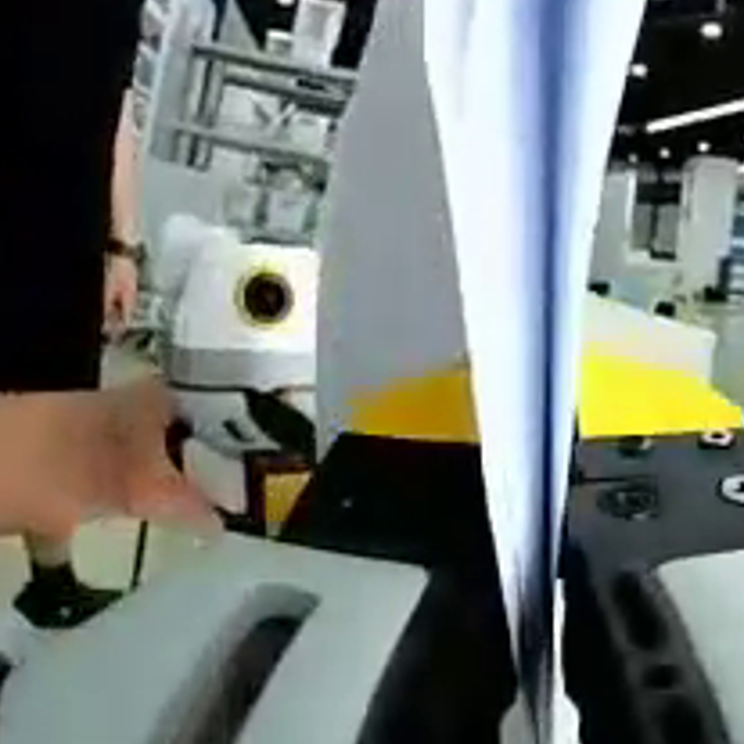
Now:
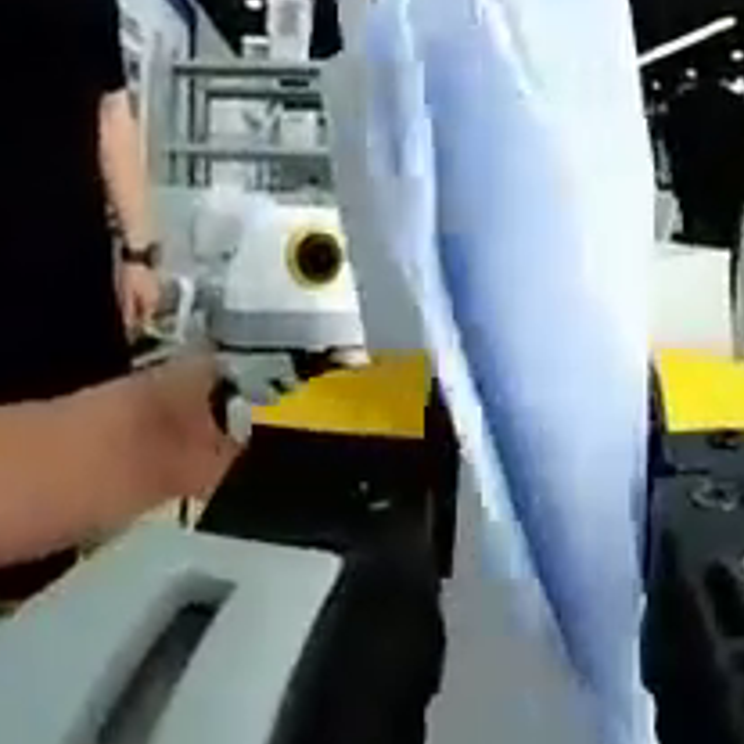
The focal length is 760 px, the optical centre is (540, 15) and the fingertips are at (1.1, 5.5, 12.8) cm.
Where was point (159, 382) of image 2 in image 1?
[114, 399]
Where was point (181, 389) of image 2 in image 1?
[136, 408]
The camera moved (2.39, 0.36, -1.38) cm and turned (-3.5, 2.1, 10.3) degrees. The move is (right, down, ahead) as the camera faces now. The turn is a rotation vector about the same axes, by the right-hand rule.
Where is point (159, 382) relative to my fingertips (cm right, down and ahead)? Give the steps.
Match in image 1: (114, 399)
Lens distortion: too large to triangulate
Estimated depth ≈ 27.5 cm
Right of the camera ≈ -16.7 cm
Down from the camera ≈ 16.2 cm
From the fingertips = (right, down, depth) - fingertips = (-16.7, 16.2, 27.5) - (1.1, 5.5, 12.8) = (-17.8, 10.7, 14.7) cm
Between the fingers? no
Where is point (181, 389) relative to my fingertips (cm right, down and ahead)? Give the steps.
Match in image 1: (136, 408)
Lens distortion: too large to triangulate
Estimated depth ≈ 26.9 cm
Right of the camera ≈ -15.3 cm
Down from the camera ≈ 16.0 cm
From the fingertips = (right, down, depth) - fingertips = (-15.3, 16.0, 26.9) - (1.1, 5.5, 12.8) = (-16.4, 10.5, 14.1) cm
Between the fingers? no
